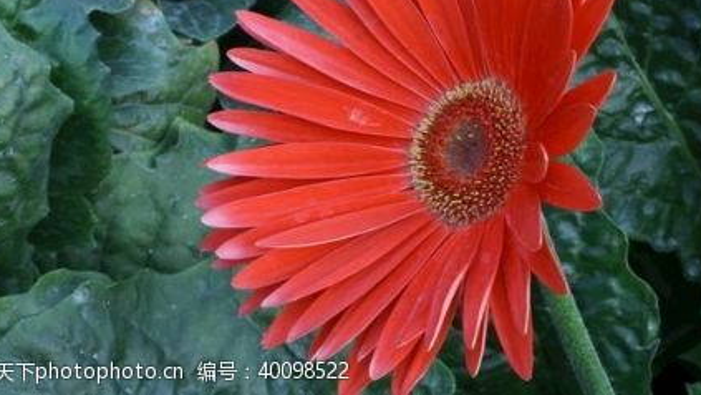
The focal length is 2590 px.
(1) Figure out the depth difference between pixel (17, 160) and the closer yellow pollen ring located at (469, 151)
Solution: 0.080 metres
(2) Camera distance of the green leaf located at (658, 70)?
Solution: 0.614 metres
(3) Checking: how far is the red gerbera daisy located at (413, 133) from my camera right now?
Solution: 0.515 metres
(4) Is pixel (363, 60) at a shallower depth than pixel (126, 181)? Return a boolean.
Solution: True
(5) How far does the camera sit from pixel (378, 118)?
Solution: 0.510 metres
(6) Taking depth into account, what's the distance between pixel (126, 181) and the green leaf located at (658, 70)?
Solution: 0.126 metres
(7) Find the real distance, not the image one, between the red gerbera daisy located at (413, 133) and the yellow pollen ring located at (469, 151).
Solution: 0.017 metres
